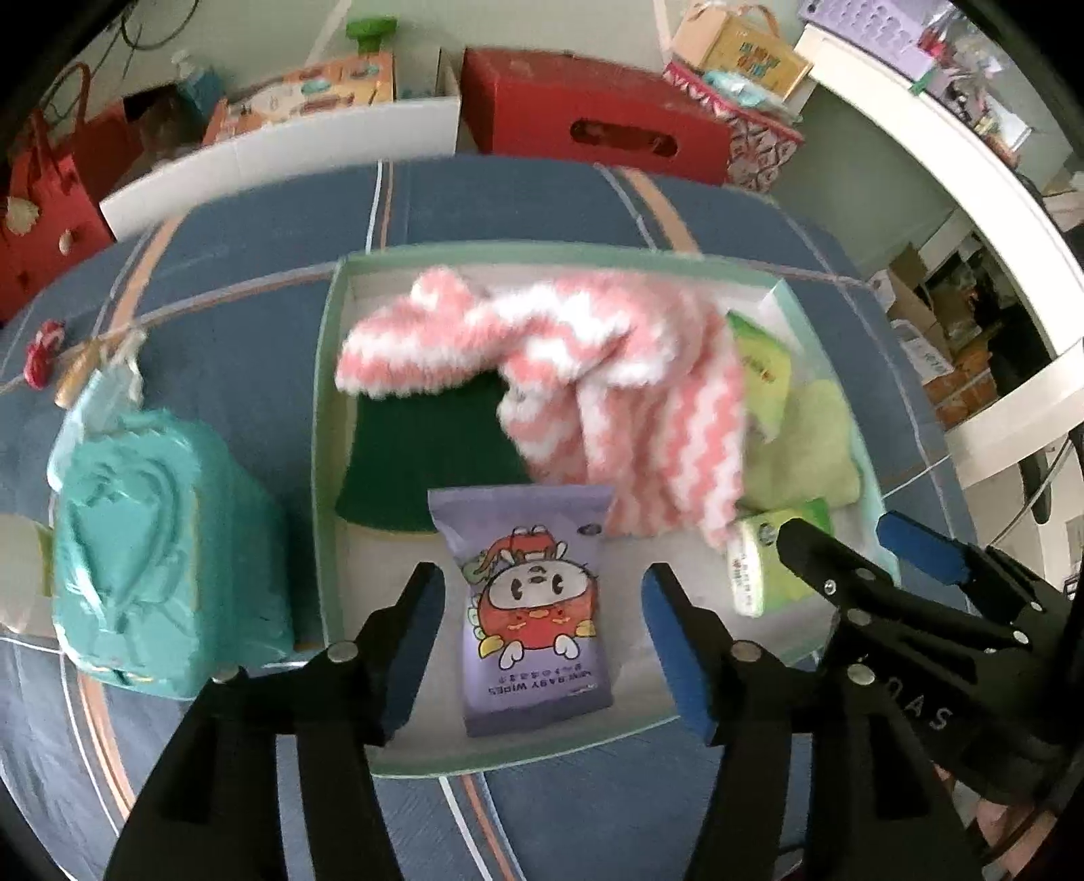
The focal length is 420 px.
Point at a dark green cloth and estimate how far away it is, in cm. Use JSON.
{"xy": [415, 444], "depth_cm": 14.9}
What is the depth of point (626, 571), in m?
0.181
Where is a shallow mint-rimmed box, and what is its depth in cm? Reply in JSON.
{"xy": [363, 567], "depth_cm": 15.9}
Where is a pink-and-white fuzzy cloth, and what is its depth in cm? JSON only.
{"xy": [622, 368], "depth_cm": 13.0}
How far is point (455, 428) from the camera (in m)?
0.153
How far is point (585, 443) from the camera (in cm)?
15.6
